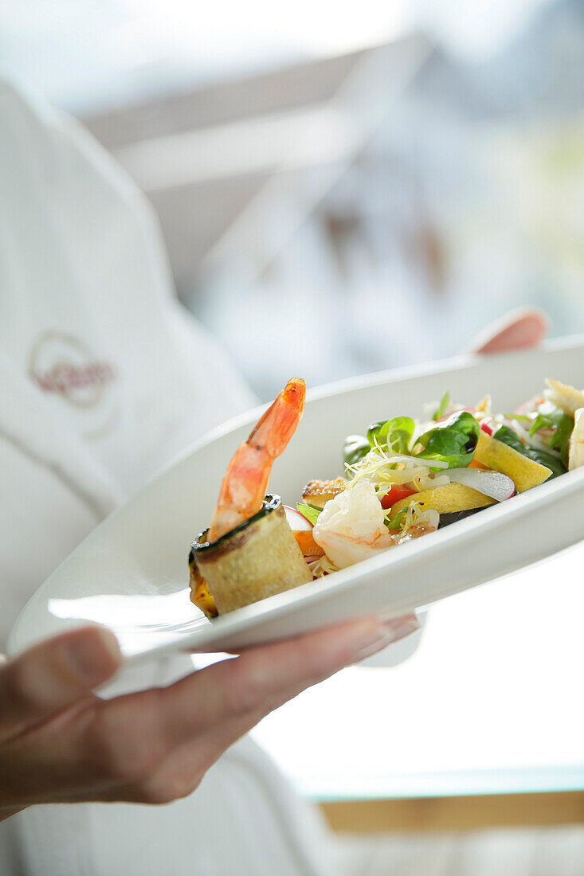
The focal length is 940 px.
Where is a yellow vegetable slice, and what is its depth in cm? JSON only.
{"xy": [445, 499], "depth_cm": 39.4}
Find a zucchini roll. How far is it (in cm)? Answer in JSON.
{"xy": [247, 562], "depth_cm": 35.3}
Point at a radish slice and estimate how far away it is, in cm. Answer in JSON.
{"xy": [484, 482], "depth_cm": 40.1}
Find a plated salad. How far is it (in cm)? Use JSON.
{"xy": [375, 490], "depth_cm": 40.4}
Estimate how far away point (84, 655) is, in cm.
29.6
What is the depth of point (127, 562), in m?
0.41
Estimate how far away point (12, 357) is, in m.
0.57
